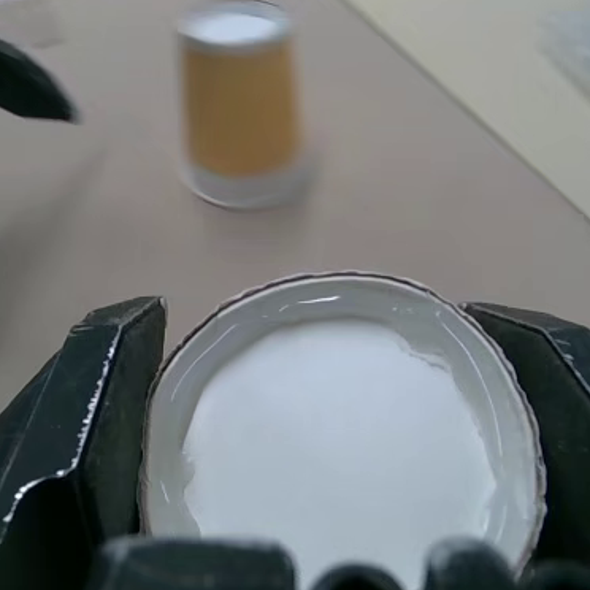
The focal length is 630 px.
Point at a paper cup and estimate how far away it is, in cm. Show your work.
Location: (340, 417)
Edges: (146, 432), (536, 432)
Size in the image = 536 - 146 = 390 px
True size ≈ 5.0 cm
Depth = focal length × true size / size in the image = 630 × 5.0 / 390 = 8.1 cm
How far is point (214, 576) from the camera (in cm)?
5.7
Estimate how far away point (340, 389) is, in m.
0.09
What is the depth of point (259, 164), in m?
0.32
